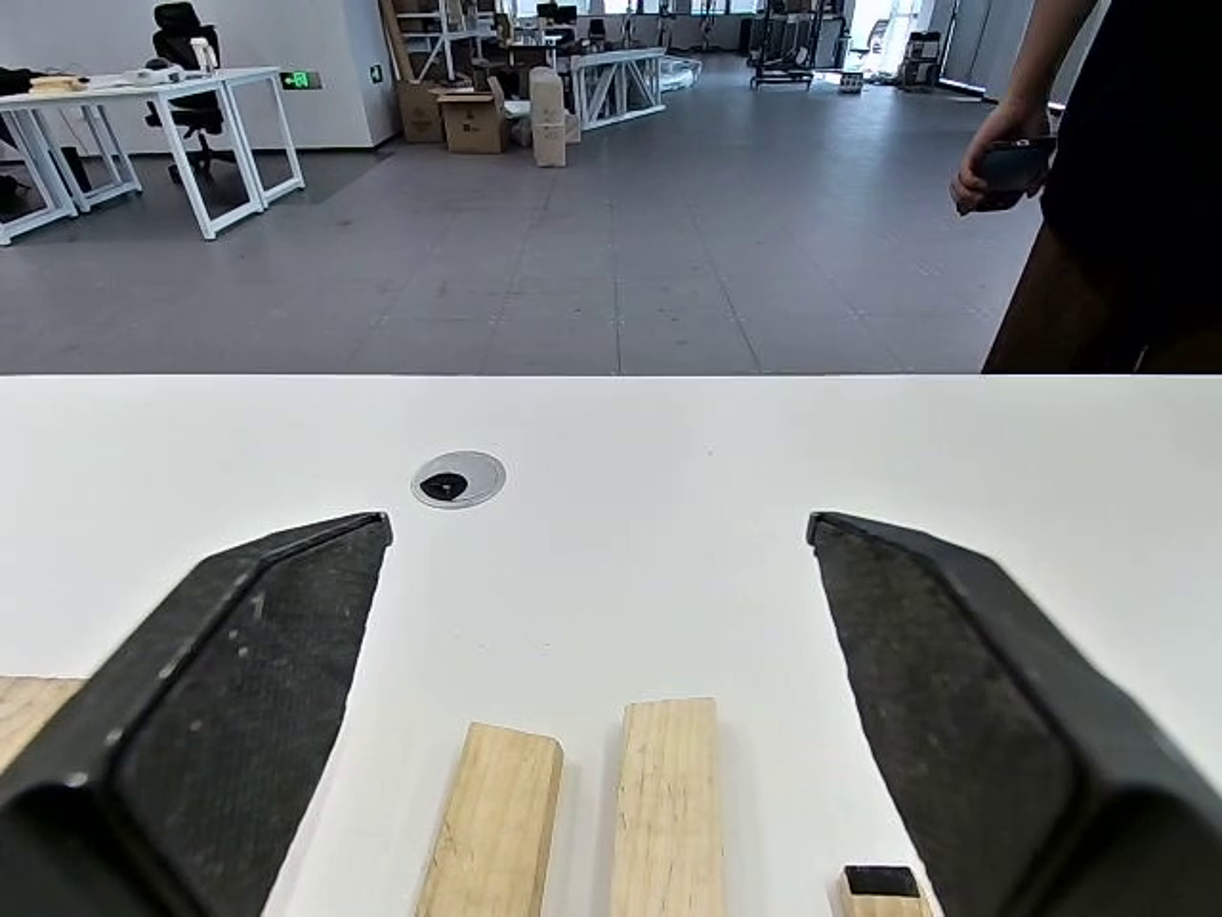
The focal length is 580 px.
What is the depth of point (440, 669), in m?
0.240
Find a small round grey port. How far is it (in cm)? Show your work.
Position in the image: (461, 478)
Edge pixels: (413, 480), (505, 480)
Apparent span = 505 - 413 = 92 px
Real span ~ 5.5 cm
Depth = focal length * real span / apparent span = 580 * 5.5 / 92 = 34.7 cm
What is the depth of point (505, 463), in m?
0.356
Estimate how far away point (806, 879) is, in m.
0.190
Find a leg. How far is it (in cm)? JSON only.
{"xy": [1066, 323], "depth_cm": 77.0}
